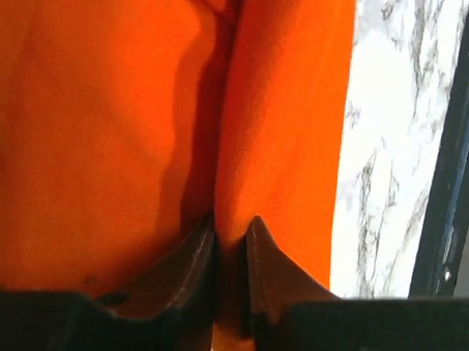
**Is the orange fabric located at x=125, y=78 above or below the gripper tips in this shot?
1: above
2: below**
1

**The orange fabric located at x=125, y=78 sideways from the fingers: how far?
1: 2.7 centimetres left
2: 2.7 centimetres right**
1

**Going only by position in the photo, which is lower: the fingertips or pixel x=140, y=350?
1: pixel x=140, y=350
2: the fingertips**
1

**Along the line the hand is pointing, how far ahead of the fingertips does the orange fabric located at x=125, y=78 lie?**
0.9 centimetres

